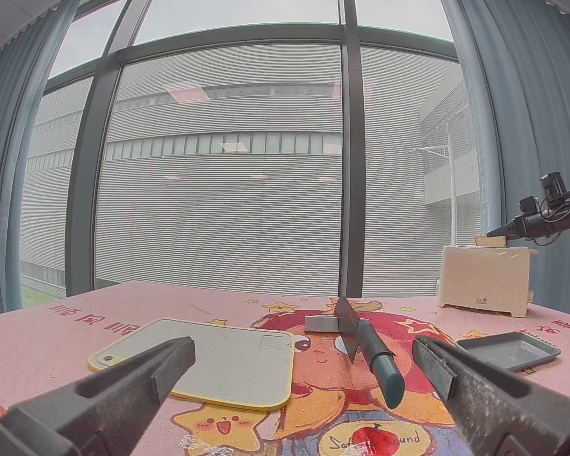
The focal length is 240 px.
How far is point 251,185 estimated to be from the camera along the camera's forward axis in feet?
3.63

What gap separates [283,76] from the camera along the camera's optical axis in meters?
1.10

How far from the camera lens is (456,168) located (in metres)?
0.97

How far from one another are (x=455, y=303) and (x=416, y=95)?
1026mm

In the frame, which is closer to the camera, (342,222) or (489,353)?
(489,353)

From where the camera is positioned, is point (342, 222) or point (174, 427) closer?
point (174, 427)

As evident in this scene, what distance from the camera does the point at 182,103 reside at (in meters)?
1.16

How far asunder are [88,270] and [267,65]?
1526 mm

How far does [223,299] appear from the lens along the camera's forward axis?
23.17 inches

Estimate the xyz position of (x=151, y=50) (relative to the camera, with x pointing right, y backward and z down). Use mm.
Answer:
(-829, -1143, -1083)

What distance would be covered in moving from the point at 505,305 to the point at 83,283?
71.43 inches

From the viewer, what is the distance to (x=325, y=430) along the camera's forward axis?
6.86 inches

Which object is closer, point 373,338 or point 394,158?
point 373,338

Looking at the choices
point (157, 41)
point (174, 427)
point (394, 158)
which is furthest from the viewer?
point (157, 41)

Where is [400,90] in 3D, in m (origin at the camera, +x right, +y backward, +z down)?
(0.577, -1.019, -0.690)

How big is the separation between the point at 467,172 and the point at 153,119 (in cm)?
167.6

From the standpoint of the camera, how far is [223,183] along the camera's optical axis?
112.1cm

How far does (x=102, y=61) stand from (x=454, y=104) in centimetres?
204.1

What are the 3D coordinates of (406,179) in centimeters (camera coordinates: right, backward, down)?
(55.6, -100.5, -22.2)

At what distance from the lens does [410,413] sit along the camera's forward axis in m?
0.18

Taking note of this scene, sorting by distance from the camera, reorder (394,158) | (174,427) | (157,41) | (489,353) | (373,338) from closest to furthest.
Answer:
(174,427) → (373,338) → (489,353) → (394,158) → (157,41)

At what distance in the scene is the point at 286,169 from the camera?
3.591ft

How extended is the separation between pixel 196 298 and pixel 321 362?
1.258 ft
